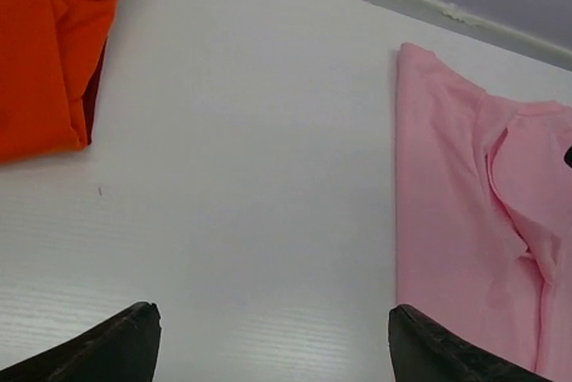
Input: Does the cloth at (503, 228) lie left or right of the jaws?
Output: right
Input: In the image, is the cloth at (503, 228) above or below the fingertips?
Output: above
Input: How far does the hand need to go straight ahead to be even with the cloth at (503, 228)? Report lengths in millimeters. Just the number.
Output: 231
